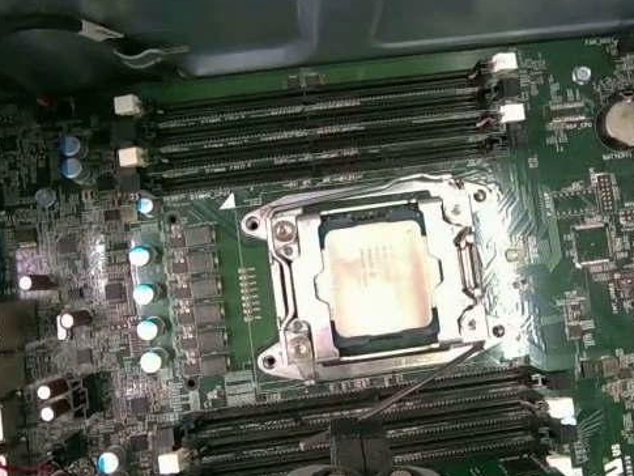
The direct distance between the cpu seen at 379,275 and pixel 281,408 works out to 6.5 centimetres.
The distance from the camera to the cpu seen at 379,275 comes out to 20.4 centimetres.
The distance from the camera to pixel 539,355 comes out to 21.1 centimetres.
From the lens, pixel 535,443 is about 20.1 centimetres away.
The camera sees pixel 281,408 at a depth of 20.3 centimetres.
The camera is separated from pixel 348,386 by 20.7 centimetres.
